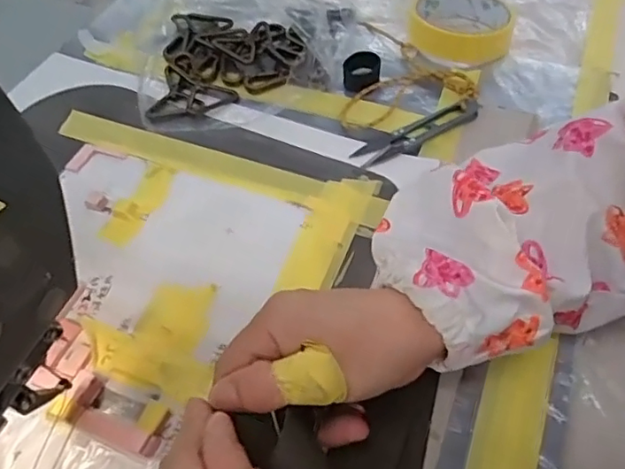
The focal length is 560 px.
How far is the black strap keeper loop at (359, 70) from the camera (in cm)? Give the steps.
Edges: (358, 51), (358, 93)
Physical size ~ 3.3 cm
Size in the image = 93 - 51 = 42 px
Distance = focal length * physical size / size in the image = 560 * 3.3 / 42 = 44.0 cm
